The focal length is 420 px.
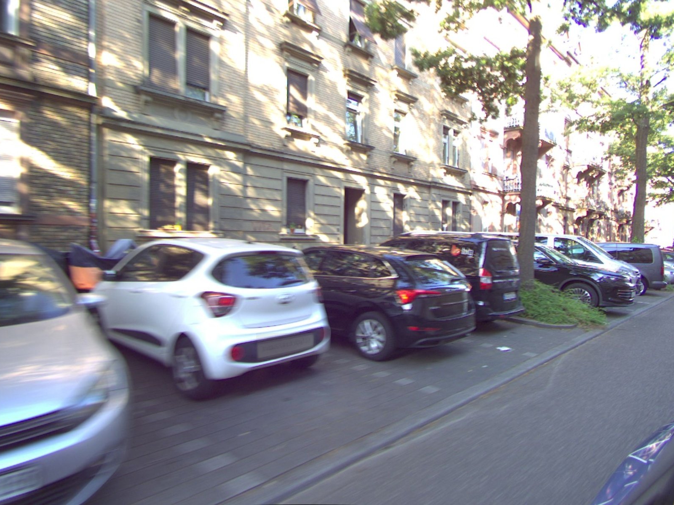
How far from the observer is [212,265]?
404cm

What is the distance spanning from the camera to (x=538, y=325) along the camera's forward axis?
8303mm

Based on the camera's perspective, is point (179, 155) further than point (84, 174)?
Yes

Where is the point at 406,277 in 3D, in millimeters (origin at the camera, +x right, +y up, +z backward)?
(881, -313, -5460)

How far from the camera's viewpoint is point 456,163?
21.9 metres

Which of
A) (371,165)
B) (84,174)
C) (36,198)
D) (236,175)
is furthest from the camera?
(371,165)

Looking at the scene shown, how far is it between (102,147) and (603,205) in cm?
4113

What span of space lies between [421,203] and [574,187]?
2250 centimetres

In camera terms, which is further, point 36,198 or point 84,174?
point 84,174

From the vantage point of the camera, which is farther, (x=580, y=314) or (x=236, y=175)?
(x=236, y=175)

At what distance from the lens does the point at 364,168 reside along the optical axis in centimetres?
1609

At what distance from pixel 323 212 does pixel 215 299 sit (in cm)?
1107

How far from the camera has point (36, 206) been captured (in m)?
8.32

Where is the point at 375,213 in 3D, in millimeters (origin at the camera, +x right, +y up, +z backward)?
(1505, 1523, -16885)

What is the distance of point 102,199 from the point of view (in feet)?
30.8

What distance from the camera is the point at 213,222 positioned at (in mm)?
11451

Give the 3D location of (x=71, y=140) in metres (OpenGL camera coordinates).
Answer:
(-5.82, 2.37, -8.75)

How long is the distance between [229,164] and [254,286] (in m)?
8.54

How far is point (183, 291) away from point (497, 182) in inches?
931

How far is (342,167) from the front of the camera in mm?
15396

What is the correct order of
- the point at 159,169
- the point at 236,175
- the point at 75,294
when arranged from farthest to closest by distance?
the point at 236,175
the point at 159,169
the point at 75,294

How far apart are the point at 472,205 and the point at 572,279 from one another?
12466 millimetres

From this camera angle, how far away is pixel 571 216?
3512cm
